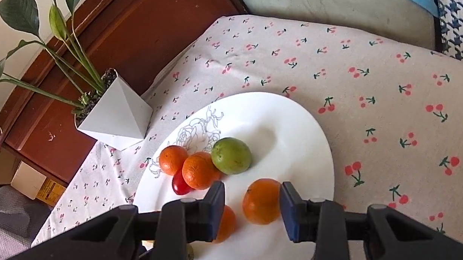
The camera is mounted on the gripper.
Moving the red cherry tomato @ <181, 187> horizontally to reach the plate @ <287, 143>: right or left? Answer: right
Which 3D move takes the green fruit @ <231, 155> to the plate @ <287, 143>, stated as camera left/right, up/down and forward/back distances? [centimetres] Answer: right 4.4 cm, then up 0.9 cm, then forward 0.5 cm
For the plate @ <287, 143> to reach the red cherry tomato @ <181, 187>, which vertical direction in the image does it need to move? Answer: down
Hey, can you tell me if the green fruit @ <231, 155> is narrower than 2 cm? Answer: no
